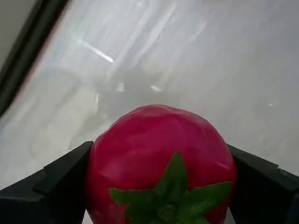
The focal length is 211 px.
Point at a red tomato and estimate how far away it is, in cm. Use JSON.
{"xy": [161, 164], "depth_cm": 6.9}
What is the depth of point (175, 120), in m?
0.08
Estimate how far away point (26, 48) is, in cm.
22.2
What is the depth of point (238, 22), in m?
0.23
